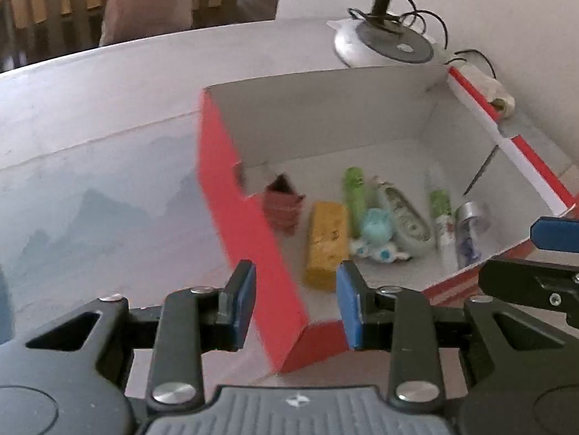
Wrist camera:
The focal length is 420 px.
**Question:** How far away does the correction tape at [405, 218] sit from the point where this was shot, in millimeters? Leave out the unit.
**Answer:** 381

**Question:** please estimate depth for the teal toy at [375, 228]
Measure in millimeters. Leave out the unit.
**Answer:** 345

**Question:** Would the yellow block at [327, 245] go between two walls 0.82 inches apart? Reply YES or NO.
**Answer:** NO

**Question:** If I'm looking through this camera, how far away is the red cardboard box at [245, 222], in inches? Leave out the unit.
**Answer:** 10.9

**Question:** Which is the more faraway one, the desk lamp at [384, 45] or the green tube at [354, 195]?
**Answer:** desk lamp

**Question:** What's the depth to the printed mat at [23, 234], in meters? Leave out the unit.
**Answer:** 0.310

